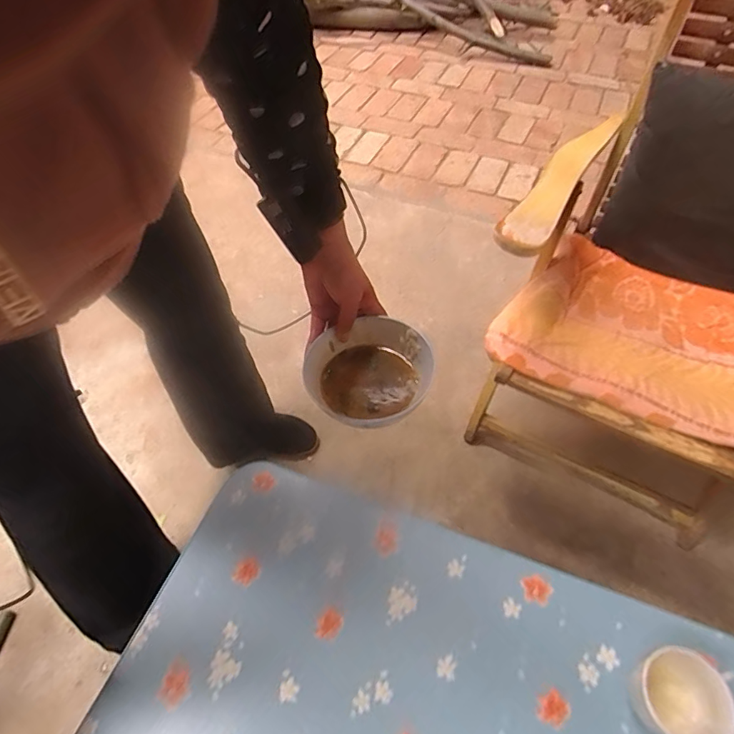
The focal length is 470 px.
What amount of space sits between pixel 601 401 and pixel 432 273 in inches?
32.59

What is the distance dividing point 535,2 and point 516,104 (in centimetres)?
69.7

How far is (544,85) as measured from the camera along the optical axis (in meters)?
2.058

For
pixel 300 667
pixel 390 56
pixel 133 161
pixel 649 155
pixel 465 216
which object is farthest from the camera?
pixel 390 56

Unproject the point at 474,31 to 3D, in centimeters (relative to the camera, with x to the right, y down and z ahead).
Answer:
(51.3, -160.3, 223.5)

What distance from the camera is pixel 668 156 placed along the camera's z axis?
840mm

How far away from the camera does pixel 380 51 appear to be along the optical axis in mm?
2313

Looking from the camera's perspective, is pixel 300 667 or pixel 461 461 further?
pixel 461 461

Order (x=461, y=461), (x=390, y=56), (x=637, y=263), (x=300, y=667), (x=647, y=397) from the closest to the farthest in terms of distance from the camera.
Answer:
1. (x=300, y=667)
2. (x=647, y=397)
3. (x=637, y=263)
4. (x=461, y=461)
5. (x=390, y=56)

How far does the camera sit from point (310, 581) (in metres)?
0.494

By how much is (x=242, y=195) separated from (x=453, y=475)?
114.6 cm

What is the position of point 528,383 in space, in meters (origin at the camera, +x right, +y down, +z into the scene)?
(0.277, 0.029, 0.803)

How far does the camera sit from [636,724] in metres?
0.412

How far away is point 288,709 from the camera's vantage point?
43.1 centimetres

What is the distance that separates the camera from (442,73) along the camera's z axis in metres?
2.170

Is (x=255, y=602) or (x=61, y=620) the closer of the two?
(x=255, y=602)

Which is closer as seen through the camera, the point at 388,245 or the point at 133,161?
the point at 133,161

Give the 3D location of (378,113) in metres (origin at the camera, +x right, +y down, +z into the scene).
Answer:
(0.052, -1.117, 2.062)

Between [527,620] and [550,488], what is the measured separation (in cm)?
61.5

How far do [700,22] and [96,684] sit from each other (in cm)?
160.1

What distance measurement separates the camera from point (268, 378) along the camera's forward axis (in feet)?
4.025

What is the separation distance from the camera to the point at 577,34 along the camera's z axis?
2.255 m

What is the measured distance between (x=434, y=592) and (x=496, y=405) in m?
0.838
